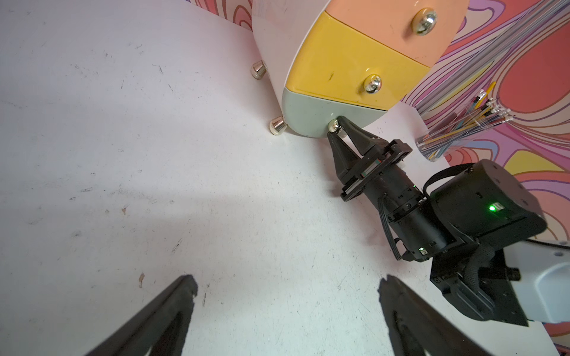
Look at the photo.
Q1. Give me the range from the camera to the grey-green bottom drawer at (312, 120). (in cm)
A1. 29.7 centimeters.

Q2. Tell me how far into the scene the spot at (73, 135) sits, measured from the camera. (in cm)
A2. 19.8 centimeters.

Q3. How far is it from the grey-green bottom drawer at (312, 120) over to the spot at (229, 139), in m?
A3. 0.124 meters.

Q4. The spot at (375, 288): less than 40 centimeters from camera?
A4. Yep.

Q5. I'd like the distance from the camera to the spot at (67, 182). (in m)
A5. 0.179 meters.

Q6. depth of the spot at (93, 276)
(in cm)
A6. 16.0 centimeters.

